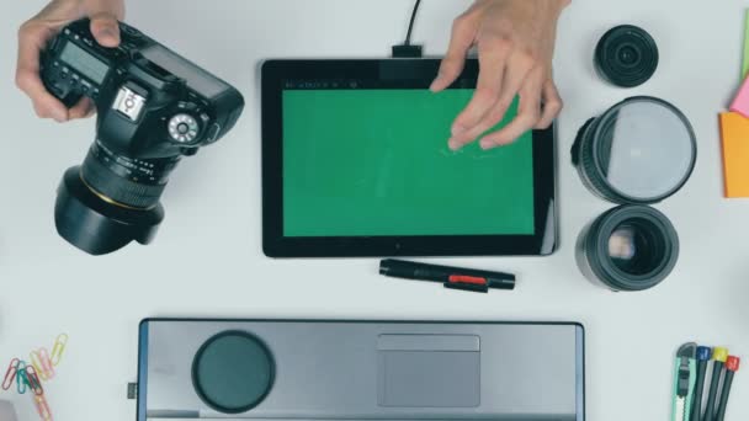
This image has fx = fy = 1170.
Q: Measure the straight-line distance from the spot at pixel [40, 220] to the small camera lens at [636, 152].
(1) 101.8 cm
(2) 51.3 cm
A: (2) 51.3 cm
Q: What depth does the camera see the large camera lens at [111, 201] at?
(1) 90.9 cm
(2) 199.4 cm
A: (1) 90.9 cm
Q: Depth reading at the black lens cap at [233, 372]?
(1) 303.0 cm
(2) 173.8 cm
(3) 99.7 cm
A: (3) 99.7 cm
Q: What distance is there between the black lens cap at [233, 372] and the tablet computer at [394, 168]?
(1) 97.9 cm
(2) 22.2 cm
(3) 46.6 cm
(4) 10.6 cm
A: (2) 22.2 cm
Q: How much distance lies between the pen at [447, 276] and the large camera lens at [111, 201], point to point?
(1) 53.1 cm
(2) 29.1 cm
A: (2) 29.1 cm
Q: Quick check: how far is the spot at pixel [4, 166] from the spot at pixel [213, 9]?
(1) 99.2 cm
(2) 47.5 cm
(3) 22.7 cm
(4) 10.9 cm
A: (3) 22.7 cm
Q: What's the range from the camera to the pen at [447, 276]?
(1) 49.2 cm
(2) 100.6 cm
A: (2) 100.6 cm
